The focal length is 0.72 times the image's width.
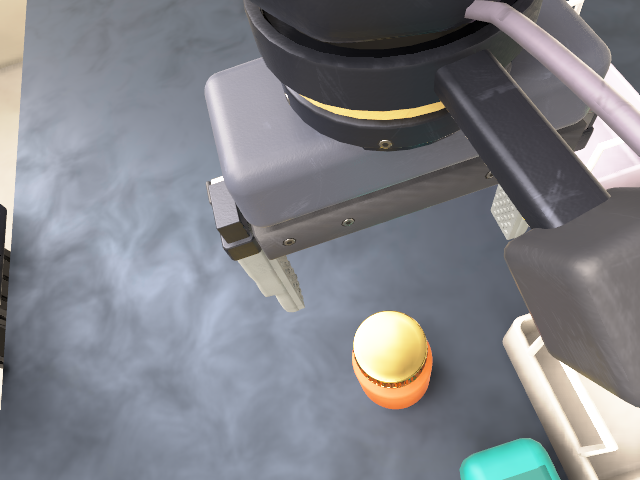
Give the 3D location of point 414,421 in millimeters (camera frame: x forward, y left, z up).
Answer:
(367, -75, -144)

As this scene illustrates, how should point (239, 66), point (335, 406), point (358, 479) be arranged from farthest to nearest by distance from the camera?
point (335, 406) → point (358, 479) → point (239, 66)

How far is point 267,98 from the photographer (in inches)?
5.27

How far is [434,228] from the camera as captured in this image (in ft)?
1.449

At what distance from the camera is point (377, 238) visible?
44.7 cm

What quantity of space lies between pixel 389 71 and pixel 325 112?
1.07 inches

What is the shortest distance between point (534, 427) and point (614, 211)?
33.9cm

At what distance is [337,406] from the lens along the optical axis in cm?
38.2

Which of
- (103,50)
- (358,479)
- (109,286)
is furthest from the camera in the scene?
(103,50)

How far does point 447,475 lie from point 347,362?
113 millimetres

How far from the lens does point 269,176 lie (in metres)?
0.124

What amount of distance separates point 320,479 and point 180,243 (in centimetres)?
26.4

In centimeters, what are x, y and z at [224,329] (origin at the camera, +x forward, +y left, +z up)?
(43.1, 8.9, -8.3)

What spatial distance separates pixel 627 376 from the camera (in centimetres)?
6.1

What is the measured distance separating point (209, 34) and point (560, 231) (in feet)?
2.153

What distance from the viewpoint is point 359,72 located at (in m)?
0.093

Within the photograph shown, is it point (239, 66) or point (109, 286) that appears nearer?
point (239, 66)

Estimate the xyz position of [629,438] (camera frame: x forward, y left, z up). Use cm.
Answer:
(33.2, -22.2, -14.2)

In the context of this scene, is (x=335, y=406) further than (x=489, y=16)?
Yes

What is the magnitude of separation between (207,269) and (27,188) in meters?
0.274

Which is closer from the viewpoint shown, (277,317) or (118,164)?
(277,317)

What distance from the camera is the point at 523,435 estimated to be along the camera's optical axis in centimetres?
35.0

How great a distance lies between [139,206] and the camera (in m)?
0.516
